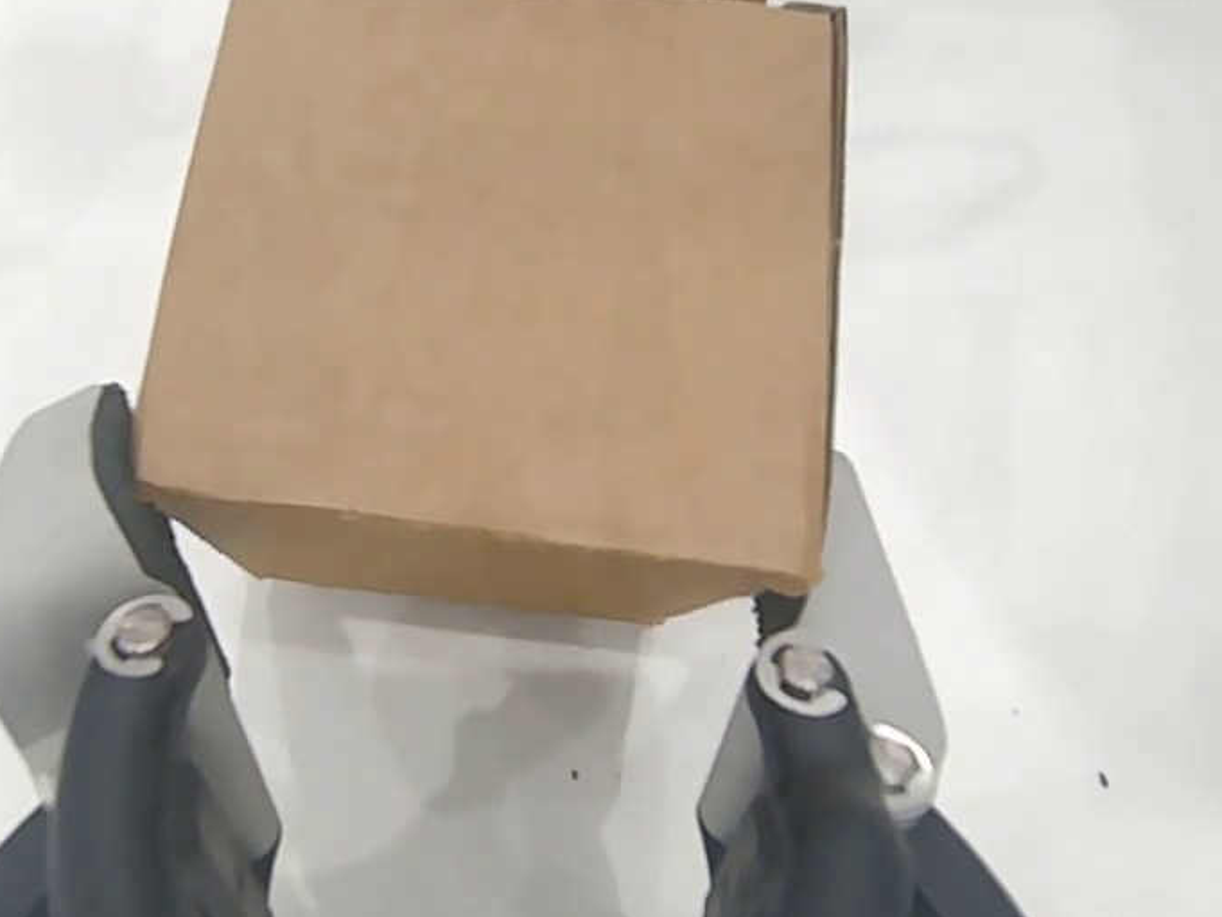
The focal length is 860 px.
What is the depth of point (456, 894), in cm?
15.2
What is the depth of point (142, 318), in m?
0.204
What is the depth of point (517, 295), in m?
0.103
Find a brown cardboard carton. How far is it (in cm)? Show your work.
Position in the image: (499, 302)
Endpoints: (199, 135), (838, 214)
Span in pixels = sqrt((838 - 199)**2 + (214 - 135)**2) = 644 px
Actual span ~ 8.2 cm
Depth = focal length * actual span / span in pixels = 860 * 8.2 / 644 = 11.0 cm
